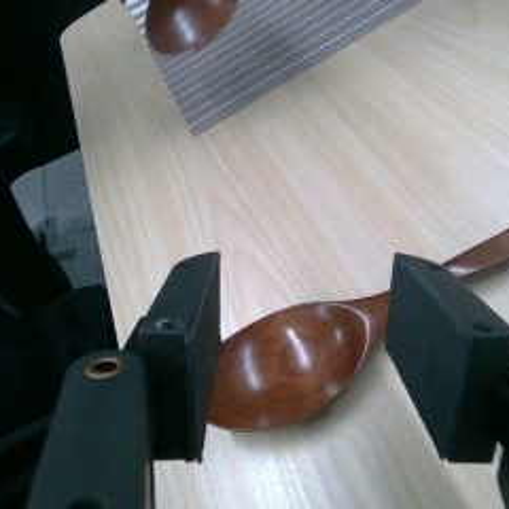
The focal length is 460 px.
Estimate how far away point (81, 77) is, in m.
0.398
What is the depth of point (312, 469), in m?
0.151
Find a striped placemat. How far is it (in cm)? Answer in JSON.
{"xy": [285, 34], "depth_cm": 30.8}
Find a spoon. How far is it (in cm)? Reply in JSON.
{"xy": [183, 22], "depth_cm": 22.1}
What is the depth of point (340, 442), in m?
0.153
